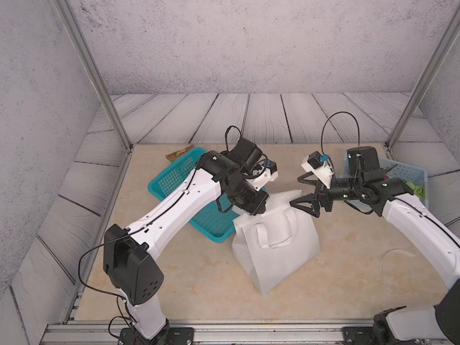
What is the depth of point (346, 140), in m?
1.27
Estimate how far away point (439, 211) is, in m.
0.95
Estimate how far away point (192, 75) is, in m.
1.03
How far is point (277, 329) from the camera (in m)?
0.78
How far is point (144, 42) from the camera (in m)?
0.93
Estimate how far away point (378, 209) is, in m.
0.58
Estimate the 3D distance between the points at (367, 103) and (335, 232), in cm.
53.6
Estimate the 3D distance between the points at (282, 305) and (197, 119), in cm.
76.1
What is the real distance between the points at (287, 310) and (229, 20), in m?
0.90
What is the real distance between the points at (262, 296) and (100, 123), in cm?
86.1
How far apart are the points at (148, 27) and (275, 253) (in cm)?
80.1
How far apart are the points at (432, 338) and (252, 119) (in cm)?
88.8
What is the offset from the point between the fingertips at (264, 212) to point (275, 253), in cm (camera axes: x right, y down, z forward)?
3.1, 11.2, -0.6
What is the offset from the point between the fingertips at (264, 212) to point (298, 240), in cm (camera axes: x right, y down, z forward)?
10.3, 8.6, 3.7
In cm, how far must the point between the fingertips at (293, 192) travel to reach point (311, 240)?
16.7
